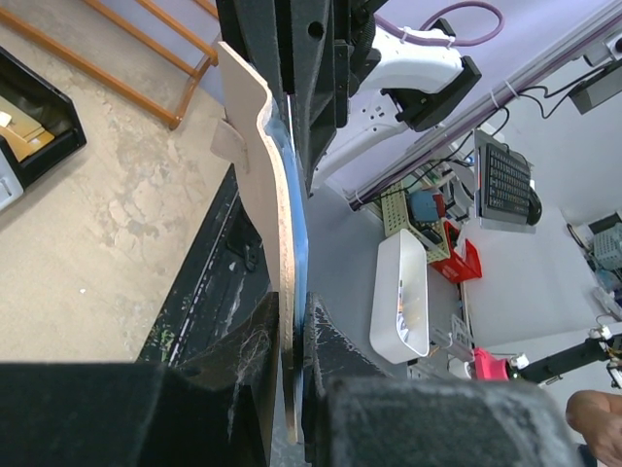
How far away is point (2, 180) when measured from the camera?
420mm

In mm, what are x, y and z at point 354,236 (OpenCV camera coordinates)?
(97, 0, 956)

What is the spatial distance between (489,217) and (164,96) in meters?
0.681

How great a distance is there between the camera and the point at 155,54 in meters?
0.760

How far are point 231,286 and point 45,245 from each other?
26.4cm

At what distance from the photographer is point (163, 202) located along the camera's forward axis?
2.016ft

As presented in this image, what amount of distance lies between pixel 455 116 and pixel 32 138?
0.778 meters

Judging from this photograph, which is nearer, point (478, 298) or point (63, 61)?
point (63, 61)

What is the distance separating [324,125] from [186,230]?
451 millimetres

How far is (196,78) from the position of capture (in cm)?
74.7

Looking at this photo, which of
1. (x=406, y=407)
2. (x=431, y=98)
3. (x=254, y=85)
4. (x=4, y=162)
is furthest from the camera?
(x=431, y=98)

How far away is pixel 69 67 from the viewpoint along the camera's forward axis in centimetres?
60.6

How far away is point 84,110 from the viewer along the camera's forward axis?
589 millimetres

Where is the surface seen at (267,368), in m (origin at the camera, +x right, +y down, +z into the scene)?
(-0.010, 0.026, 0.076)

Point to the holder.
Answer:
(281,224)

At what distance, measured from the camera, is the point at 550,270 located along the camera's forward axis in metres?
2.898

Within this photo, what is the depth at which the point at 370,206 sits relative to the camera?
3.573 feet

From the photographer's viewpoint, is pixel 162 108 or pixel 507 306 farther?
pixel 507 306
